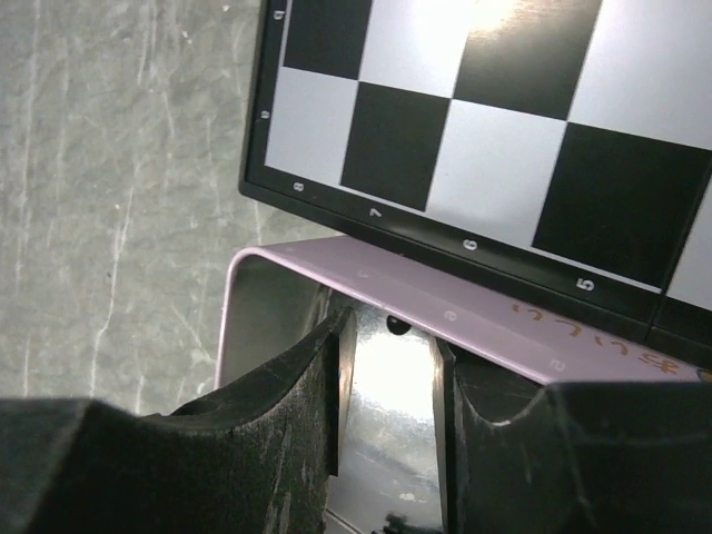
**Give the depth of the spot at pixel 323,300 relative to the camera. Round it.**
18 centimetres.

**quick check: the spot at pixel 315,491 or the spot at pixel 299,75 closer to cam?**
The spot at pixel 315,491.

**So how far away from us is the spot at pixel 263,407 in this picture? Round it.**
8 centimetres.

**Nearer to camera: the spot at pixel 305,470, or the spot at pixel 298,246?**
The spot at pixel 305,470.

